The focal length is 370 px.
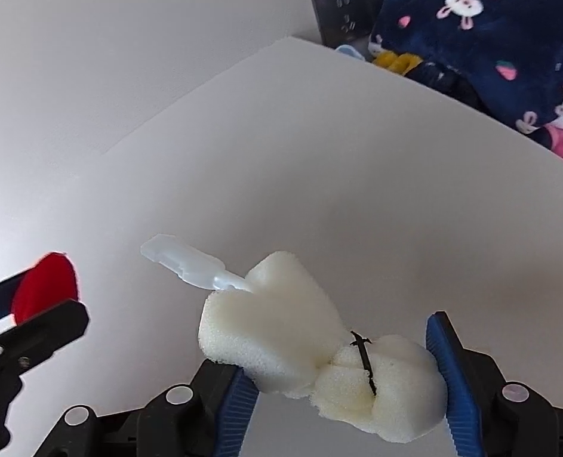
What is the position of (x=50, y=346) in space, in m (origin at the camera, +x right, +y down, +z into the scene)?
(-0.097, 0.047, 0.123)

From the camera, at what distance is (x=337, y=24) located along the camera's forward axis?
1.424 feet

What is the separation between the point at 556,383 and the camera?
0.122m

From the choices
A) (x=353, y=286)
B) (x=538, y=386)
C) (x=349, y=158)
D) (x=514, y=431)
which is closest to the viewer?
(x=514, y=431)

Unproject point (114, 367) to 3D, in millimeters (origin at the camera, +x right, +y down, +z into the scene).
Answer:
(-113, 89, 212)

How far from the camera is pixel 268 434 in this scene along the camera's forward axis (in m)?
0.159

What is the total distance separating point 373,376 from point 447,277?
0.368ft

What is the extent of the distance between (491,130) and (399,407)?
0.730 feet

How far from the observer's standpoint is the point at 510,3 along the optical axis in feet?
0.896

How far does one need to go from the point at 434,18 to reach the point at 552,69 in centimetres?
14.4

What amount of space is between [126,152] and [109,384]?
0.251 m

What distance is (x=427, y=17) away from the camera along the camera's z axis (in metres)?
0.343

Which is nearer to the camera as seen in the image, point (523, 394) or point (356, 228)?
point (523, 394)

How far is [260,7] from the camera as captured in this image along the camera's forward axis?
380mm

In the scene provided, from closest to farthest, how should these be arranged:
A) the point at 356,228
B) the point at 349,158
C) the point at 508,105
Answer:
the point at 356,228, the point at 349,158, the point at 508,105

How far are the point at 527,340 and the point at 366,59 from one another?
17.23 inches

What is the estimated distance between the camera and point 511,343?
5.63 inches

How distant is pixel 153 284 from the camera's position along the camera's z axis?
0.242 m

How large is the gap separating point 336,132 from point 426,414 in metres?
0.230

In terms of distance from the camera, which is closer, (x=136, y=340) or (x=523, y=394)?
(x=523, y=394)

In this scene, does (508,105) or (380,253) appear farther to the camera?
(508,105)

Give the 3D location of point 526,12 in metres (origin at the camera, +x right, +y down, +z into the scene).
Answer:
(0.238, -0.227, 0.263)

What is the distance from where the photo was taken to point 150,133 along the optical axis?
0.375 m
